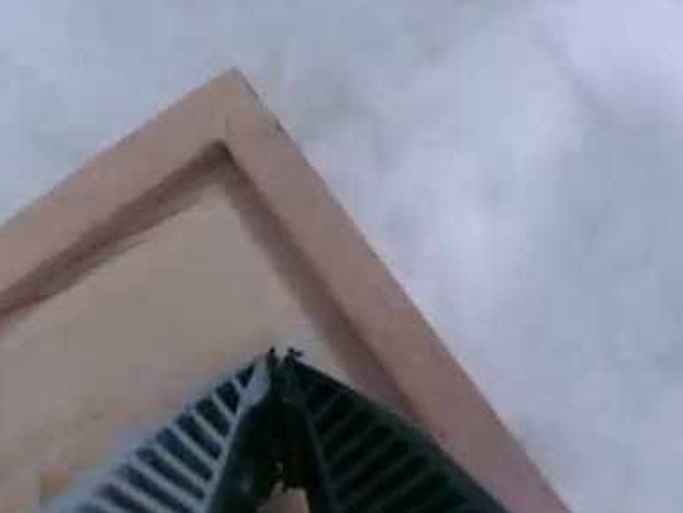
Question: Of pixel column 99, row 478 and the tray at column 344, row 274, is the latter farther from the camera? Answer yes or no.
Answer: Yes

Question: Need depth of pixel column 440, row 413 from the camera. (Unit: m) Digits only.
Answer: 0.125

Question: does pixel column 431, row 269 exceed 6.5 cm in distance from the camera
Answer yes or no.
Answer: Yes

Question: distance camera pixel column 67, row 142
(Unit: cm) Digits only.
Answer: 14.0

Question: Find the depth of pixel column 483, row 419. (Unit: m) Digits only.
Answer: 0.125

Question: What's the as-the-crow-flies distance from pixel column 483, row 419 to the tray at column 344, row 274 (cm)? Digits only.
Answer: 3.1

